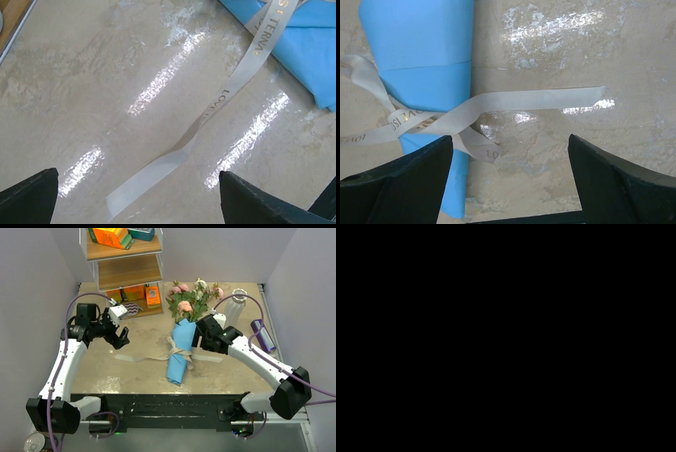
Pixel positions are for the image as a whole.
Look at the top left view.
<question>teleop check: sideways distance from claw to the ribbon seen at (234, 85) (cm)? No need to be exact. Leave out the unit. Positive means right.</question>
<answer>+11</answer>
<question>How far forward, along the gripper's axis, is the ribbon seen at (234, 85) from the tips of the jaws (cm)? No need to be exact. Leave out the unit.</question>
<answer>19</answer>
